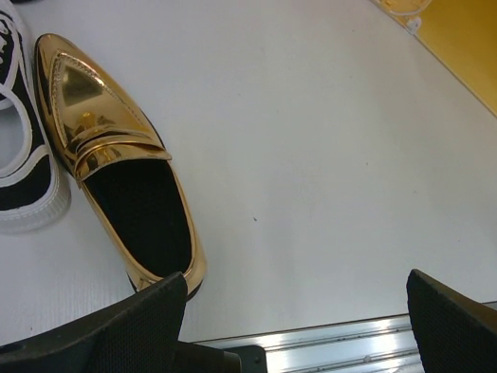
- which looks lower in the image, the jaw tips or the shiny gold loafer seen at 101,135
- the jaw tips
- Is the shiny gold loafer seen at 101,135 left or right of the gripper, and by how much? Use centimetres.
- 17.1 centimetres to the left
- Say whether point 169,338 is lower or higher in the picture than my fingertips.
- lower
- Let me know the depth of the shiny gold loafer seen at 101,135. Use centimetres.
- roughly 32.5 centimetres
